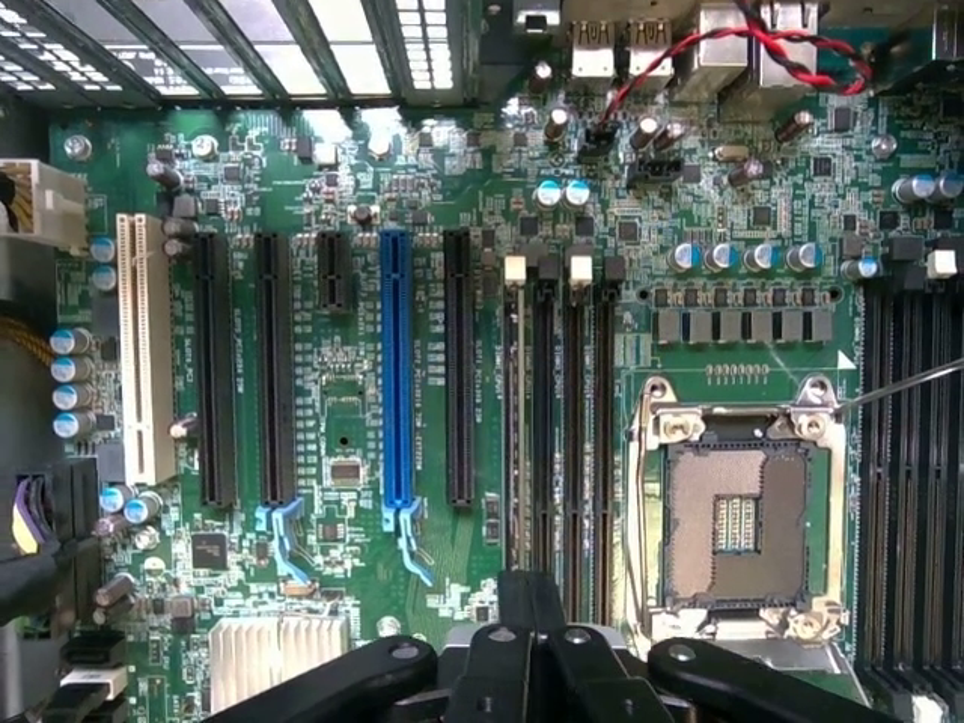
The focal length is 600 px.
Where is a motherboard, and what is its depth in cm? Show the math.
Pixel: (389, 357)
Opposite edges: (57, 415), (861, 391)
Span in pixels = sqrt((861 - 57)**2 + (415 - 391)**2) = 804 px
True span ~ 27.2 cm
Distance from the camera = focal length * true span / span in pixels = 600 * 27.2 / 804 = 20.3 cm
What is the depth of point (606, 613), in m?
0.206
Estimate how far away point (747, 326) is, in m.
0.199
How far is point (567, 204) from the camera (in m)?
0.196
